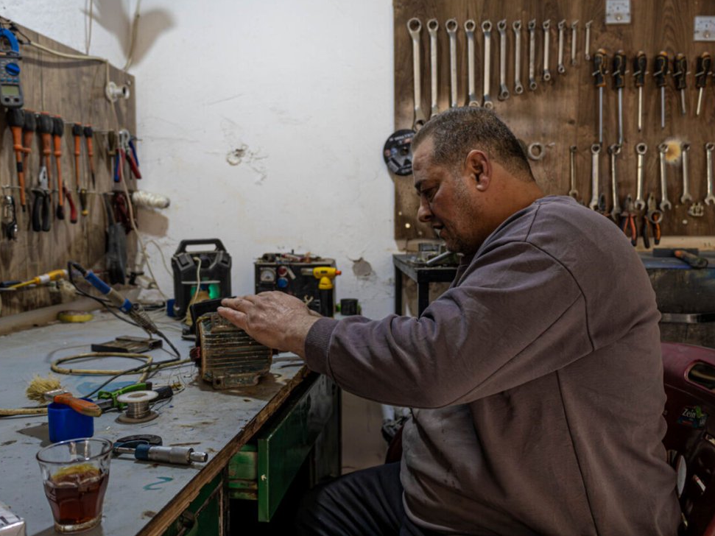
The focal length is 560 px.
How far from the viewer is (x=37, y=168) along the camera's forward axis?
1.89 m

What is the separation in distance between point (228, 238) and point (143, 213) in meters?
0.41

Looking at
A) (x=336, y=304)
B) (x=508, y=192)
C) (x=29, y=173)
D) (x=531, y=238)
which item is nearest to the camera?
(x=531, y=238)

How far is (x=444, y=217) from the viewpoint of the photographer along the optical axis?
1139mm

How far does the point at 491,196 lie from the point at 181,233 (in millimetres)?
1795

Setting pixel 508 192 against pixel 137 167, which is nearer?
pixel 508 192

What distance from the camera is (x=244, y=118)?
8.22ft

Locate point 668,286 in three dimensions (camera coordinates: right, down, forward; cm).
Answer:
(100, 6, 183)

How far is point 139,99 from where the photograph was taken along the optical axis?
100 inches

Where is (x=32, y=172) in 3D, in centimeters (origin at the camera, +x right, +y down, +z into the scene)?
(-109, -32, 188)

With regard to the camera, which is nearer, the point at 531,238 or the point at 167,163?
the point at 531,238

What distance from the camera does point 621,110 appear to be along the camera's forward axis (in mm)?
2444

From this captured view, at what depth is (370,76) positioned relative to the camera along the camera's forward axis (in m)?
2.46

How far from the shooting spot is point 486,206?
3.63 ft

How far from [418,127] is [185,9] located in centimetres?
117

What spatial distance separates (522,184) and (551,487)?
1.82 feet

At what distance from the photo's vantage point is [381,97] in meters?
2.47

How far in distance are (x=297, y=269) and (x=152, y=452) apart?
1.24 m

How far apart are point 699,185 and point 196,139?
2207 mm

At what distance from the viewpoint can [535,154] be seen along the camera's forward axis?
244 centimetres

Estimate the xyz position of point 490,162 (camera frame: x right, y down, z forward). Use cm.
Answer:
(26, -21, 110)

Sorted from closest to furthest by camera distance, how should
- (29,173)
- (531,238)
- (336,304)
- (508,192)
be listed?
(531,238)
(508,192)
(29,173)
(336,304)

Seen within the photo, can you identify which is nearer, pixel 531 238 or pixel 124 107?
pixel 531 238
